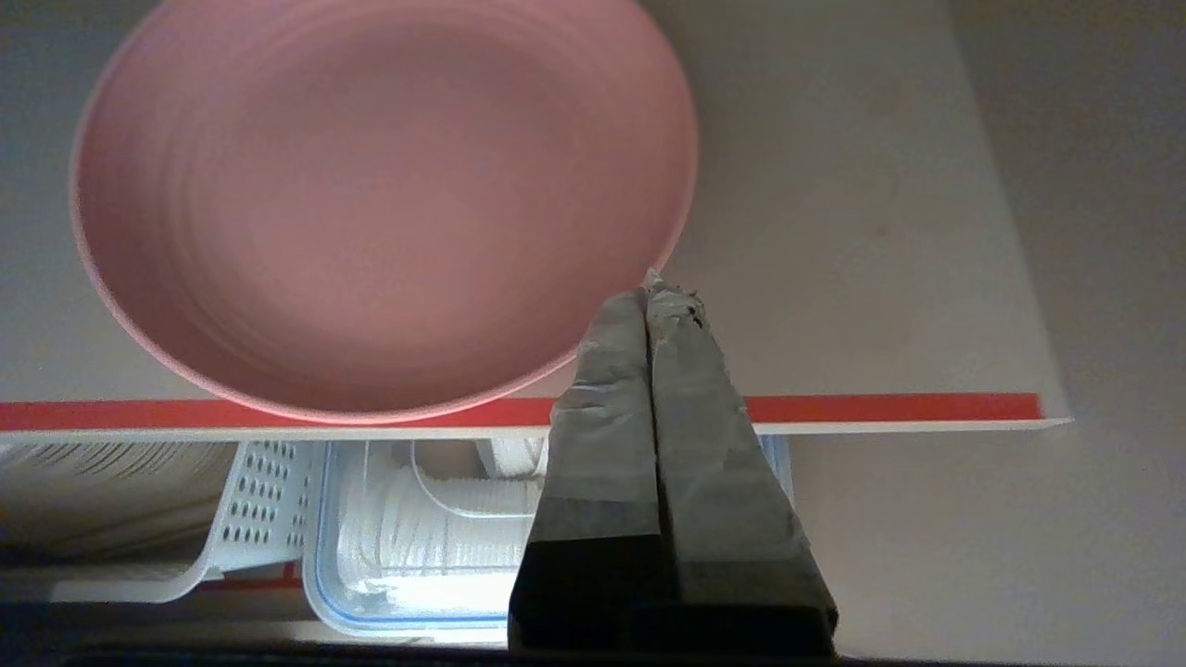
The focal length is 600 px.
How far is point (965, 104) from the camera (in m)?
0.240
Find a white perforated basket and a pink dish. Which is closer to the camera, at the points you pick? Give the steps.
White perforated basket: pixel (257, 529), depth: about 44.7 cm
Pink dish: pixel (384, 174), depth: about 22.8 cm
Compare the depths: 22.8 < 44.7
Answer: pink dish
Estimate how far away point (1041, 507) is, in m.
0.203
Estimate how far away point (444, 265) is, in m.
0.213
